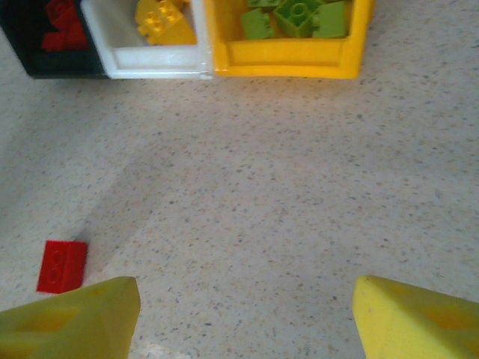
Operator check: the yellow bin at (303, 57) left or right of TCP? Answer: right
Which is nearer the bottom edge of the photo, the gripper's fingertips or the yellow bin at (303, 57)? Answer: the gripper's fingertips
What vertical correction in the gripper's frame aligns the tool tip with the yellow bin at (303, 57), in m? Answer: up: 0.059 meters
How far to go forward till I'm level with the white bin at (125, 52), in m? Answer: about 0.236 meters
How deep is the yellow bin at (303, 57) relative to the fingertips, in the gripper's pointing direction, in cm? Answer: about 17.9 centimeters
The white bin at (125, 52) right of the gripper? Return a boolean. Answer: false
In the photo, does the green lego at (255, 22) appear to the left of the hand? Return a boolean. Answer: false
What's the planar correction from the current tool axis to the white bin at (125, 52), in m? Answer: left: 0.113 meters, up: 0.061 meters
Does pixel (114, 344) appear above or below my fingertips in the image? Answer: below
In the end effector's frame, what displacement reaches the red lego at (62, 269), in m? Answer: left: 0.168 meters, down: 0.120 meters, forward: 0.137 meters
